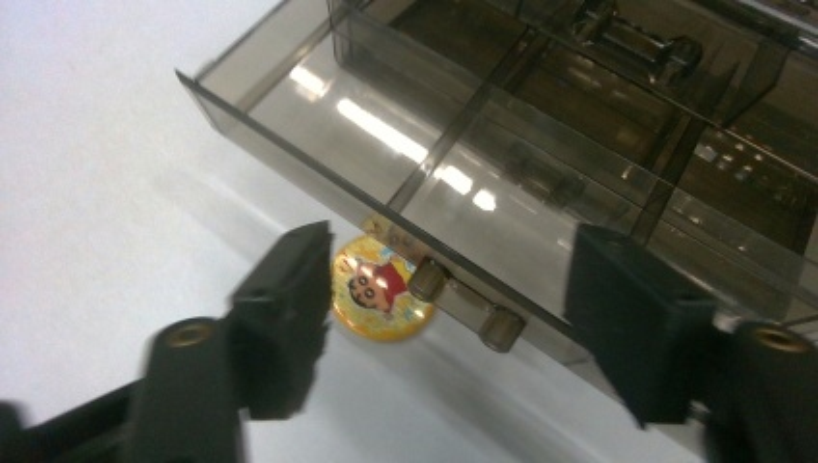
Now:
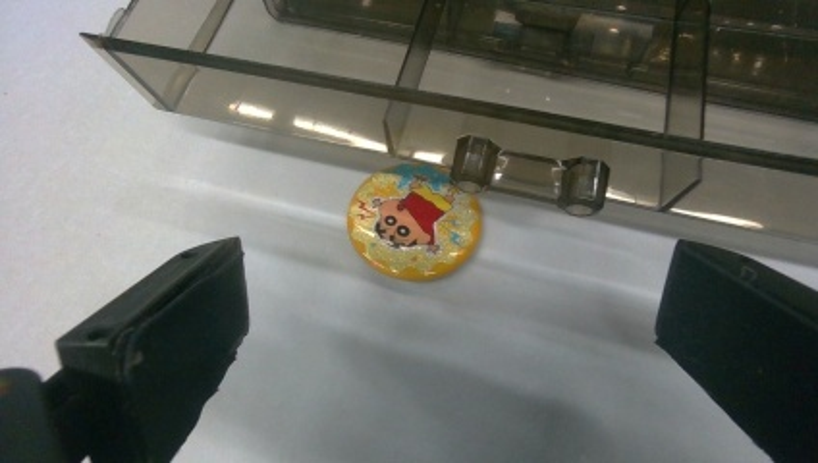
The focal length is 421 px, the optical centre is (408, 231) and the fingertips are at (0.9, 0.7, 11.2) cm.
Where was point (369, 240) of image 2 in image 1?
[340, 291]
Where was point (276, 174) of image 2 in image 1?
[289, 203]
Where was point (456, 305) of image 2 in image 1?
[390, 368]
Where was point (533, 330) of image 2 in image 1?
[441, 411]
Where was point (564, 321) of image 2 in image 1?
[466, 412]
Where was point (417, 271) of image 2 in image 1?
[369, 330]
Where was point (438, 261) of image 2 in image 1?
[388, 328]
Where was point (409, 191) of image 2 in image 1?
[388, 261]
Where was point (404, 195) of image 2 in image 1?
[382, 263]
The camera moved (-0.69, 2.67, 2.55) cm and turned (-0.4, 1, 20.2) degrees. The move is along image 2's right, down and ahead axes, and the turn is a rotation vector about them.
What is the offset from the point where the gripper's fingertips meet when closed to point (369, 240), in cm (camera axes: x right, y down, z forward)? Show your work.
Match in image 1: (340, 291)
Lens distortion: small
With the camera's turn undone = (340, 291) rotated by (0.4, -1, -20.2) degrees = (357, 309)
Shift in y = 309 − 240 = 69 px
Pixels from centre = 309 − 231 = 78 px
Depth = (focal length × move down − pixels from centre × move ahead) ÷ shift = (421 × 2.67 − 78 × 2.55) ÷ 69 = (1124.07 − 198.9) ÷ 69 = 925.17 ÷ 69 = 13.4 cm
Right of the camera = (x − centre x) × depth ÷ focal length = (369 − 408) × 13.4 ÷ 421 = -1.2 cm
Down from the camera = (y − centre y) × depth ÷ focal length = (240 − 231) × 13.4 ÷ 421 = 0.3 cm
From the fingertips = (right, down, depth) − fingertips = (-1.2, 0.3, 13.4) − (0.9, 0.7, 11.2) = (-2.1, -0.4, 2.2) cm
Between the fingers? no
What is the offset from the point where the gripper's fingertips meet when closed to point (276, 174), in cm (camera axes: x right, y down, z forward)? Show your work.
Match in image 1: (289, 203)
Lens distortion: small
With the camera's turn undone = (289, 203) rotated by (0.4, -1, -20.2) degrees = (278, 244)
Shift in y = 244 − 174 = 70 px
Pixels from centre = 244 − 231 = 13 px
Depth = (focal length × move down − pixels from centre × move ahead) ÷ shift = (421 × 2.67 − 13 × 2.55) ÷ 70 = (1124.07 − 33.15) ÷ 70 = 1090.92 ÷ 70 = 15.6 cm
Right of the camera = (x − centre x) × depth ÷ focal length = (276 − 408) × 15.6 ÷ 421 = -4.9 cm
Down from the camera = (y − centre y) × depth ÷ focal length = (174 − 231) × 15.6 ÷ 421 = -2.1 cm
From the fingertips = (right, down, depth) − fingertips = (-4.9, -2.1, 15.6) − (0.9, 0.7, 11.2) = (-5.8, -2.8, 4.4) cm
Between the fingers? no
